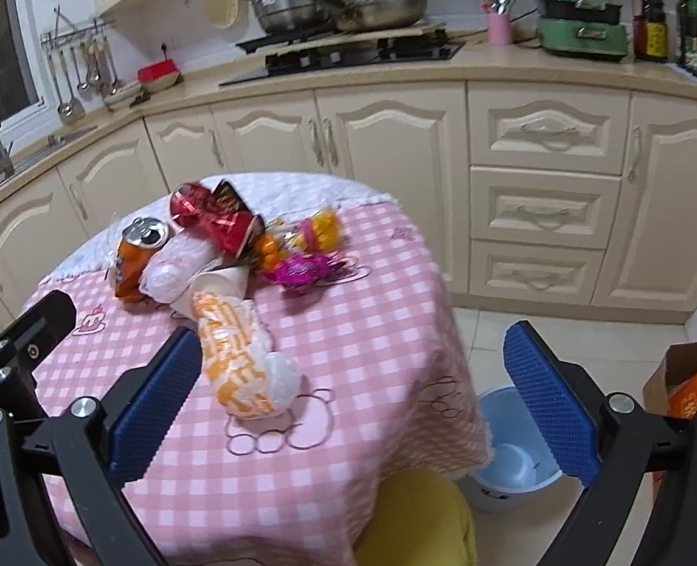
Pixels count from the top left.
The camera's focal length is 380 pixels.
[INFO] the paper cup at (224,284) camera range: 32 centimeters.
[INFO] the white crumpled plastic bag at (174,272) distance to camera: 30 centimeters.
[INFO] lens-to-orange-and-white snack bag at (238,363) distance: 24 centimeters.
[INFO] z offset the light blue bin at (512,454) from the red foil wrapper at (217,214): 45 centimeters.
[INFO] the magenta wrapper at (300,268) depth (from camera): 33 centimeters.
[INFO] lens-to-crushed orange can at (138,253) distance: 33 centimeters.
